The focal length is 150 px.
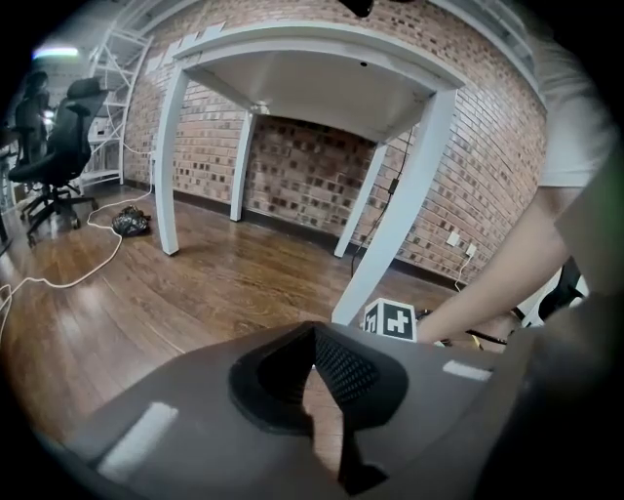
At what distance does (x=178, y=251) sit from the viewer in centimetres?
51.6

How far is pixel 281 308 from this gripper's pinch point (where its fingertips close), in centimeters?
39.7

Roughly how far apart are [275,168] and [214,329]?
859 mm

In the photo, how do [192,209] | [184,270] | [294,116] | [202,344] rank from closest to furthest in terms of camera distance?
[202,344]
[184,270]
[294,116]
[192,209]

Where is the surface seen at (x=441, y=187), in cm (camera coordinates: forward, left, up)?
(71.2, -81.9, 38.9)

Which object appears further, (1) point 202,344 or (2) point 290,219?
(2) point 290,219

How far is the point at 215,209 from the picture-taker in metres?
0.968

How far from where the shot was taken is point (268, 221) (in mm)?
957

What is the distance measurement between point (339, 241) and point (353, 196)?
0.281 m

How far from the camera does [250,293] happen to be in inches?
18.69

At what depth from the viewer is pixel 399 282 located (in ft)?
2.794

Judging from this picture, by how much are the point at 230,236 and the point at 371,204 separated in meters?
0.838

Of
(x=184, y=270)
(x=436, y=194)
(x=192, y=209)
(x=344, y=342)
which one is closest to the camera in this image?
(x=344, y=342)

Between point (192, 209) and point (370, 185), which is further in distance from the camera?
point (192, 209)

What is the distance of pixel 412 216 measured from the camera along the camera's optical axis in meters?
0.277

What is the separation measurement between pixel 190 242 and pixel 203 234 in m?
0.098

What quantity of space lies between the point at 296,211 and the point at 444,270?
1.222m

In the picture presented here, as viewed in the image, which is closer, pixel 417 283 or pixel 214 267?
pixel 214 267

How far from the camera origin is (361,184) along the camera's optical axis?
79.0cm

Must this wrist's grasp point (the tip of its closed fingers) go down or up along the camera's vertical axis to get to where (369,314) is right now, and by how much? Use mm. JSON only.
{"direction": "down", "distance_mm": 60}

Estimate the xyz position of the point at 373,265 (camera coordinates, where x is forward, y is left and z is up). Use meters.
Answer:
(0.346, -0.154, -0.039)

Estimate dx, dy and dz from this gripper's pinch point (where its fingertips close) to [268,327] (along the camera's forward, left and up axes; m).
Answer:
(0.280, 0.132, -0.174)

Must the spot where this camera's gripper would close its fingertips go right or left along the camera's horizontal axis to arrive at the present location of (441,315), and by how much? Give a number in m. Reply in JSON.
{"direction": "right", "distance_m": 0.186}

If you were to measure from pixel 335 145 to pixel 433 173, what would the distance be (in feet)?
2.151

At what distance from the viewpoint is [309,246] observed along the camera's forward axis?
924mm

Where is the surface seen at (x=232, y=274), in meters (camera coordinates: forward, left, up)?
(0.522, 0.303, -0.098)

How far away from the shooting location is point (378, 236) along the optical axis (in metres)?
0.330
